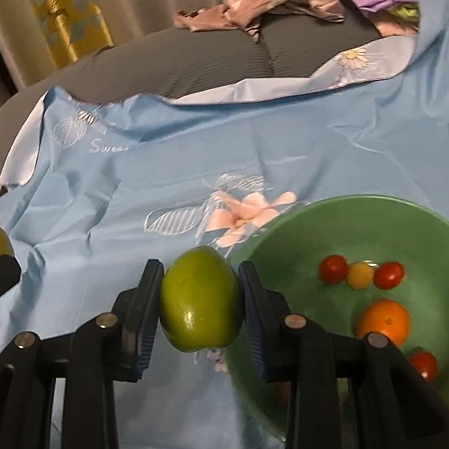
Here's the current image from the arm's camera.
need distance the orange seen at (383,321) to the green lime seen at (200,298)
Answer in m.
0.162 m
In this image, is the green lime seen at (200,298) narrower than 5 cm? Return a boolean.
true
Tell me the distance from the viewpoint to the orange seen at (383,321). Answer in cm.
16.3 cm
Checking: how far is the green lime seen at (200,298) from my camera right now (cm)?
9.5 cm
